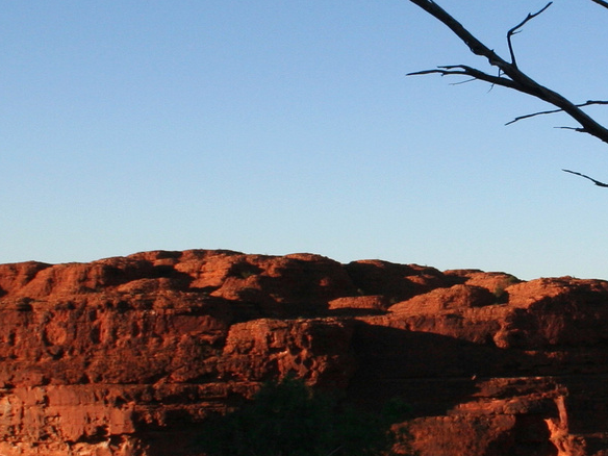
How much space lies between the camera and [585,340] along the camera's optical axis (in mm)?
26872

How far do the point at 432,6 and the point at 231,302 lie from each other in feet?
68.0

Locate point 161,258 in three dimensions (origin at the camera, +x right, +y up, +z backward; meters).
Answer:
(-4.24, -0.91, -38.71)

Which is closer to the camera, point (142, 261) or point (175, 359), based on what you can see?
point (175, 359)

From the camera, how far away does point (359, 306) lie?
1252 inches

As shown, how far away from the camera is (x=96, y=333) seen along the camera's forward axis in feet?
90.1

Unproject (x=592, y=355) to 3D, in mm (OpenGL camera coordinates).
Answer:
(6531, -2897, -26805)

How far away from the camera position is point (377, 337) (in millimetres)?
27177

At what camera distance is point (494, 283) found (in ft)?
122

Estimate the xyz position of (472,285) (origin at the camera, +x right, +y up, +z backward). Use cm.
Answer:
(421, -144, -2985)

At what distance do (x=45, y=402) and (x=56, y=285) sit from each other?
304 inches

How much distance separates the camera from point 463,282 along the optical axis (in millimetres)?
37737

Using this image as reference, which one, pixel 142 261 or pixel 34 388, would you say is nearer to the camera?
pixel 34 388

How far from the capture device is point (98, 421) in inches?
1060

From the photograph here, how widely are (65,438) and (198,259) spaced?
11213mm

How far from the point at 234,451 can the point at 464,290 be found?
51.4 feet

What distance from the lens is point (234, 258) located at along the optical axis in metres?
37.1

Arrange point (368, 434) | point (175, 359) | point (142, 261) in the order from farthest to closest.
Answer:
1. point (142, 261)
2. point (175, 359)
3. point (368, 434)

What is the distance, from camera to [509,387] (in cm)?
2611

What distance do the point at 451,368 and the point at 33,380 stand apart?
909cm

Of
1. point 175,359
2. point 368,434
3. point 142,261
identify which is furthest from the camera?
point 142,261

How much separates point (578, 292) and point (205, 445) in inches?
597

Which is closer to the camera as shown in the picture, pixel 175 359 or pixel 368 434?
pixel 368 434
